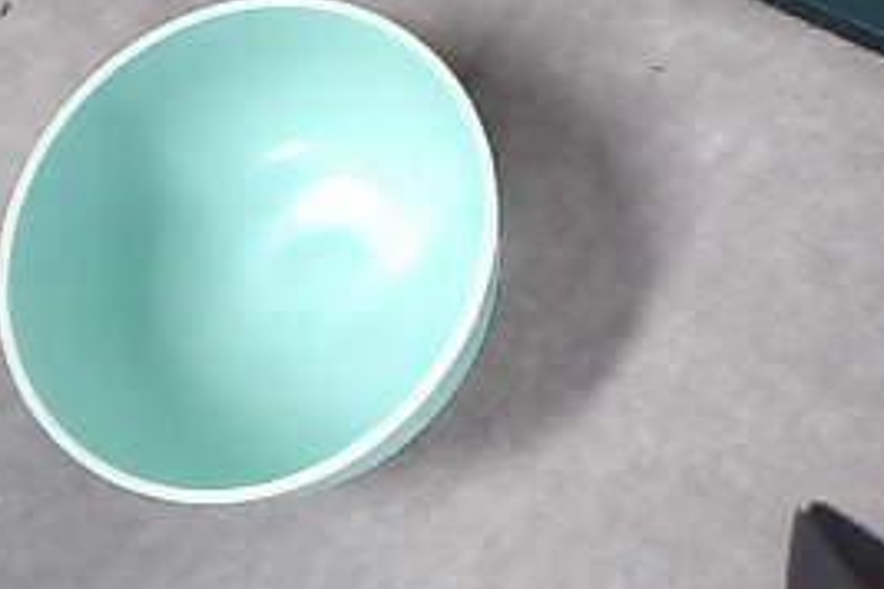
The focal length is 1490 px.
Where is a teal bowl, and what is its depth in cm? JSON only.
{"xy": [253, 223], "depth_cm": 38.7}
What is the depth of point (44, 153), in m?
0.352
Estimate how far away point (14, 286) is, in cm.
35.1
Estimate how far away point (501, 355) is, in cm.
36.2
